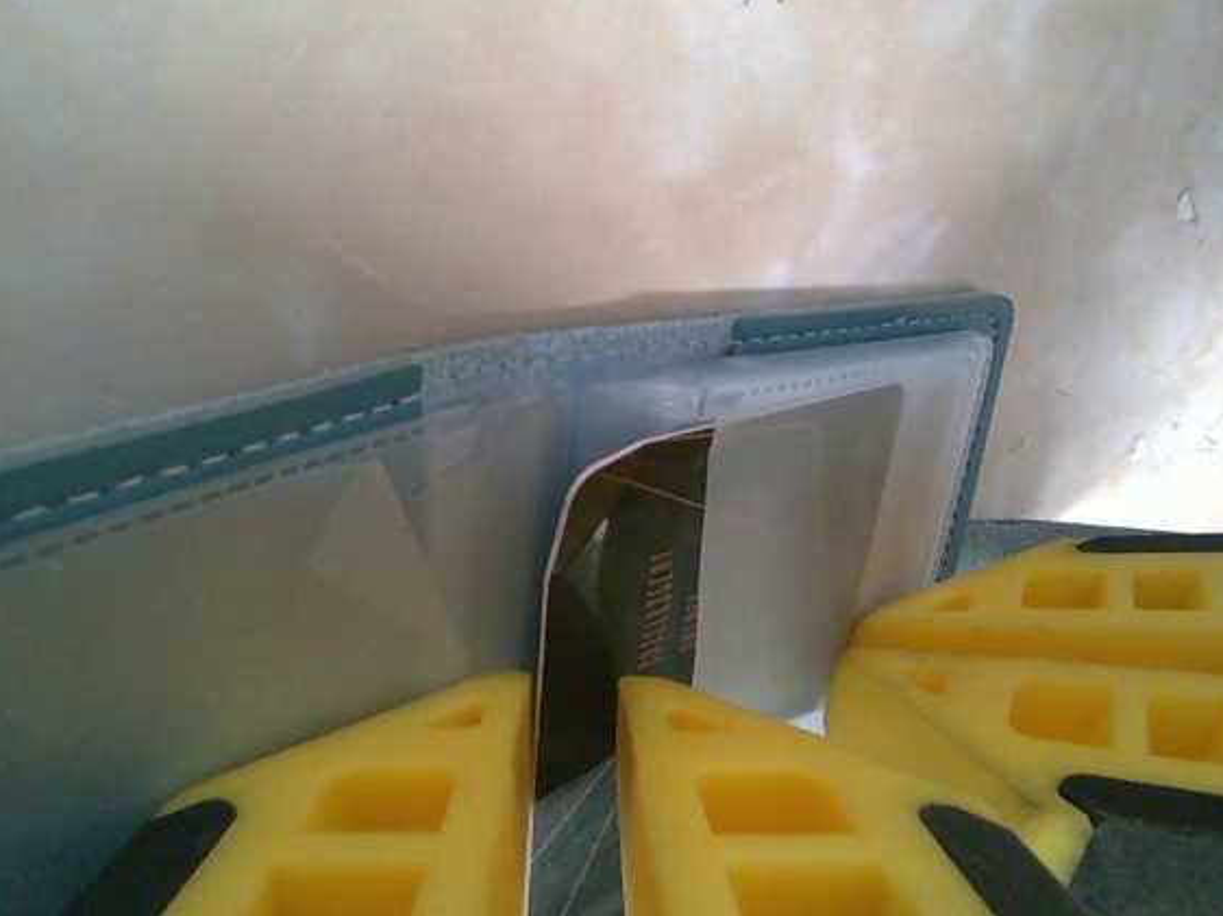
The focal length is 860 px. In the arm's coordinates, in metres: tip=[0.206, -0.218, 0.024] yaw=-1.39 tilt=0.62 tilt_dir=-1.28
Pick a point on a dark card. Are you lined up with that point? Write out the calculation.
Dark card: pixel (640, 571)
Going straight down, the gripper lands at: (578, 715)
Offset right in the image ≈ 0.007 m
Offset up in the image ≈ 0.016 m
Image right, in the arm's axes = (cos(yaw), sin(yaw)) = (cos(-1.39), sin(-1.39)) = (0.180, -0.984)
Image up, in the arm's axes = (-sin(yaw), cos(yaw)) = (0.984, 0.180)
Move = offset right · image right + offset up · image up = 0.007 · (0.180, -0.984) + 0.016 · (0.984, 0.180) = (0.017, -0.004) m
New position = tip + move = (0.206, -0.218) + (0.017, -0.004) = (0.223, -0.222) m
Distance to move = √(0.017² + (-0.004)²) = 0.017 m
Lined up (within 0.02 m)? 0.017 < 0.02, so yes
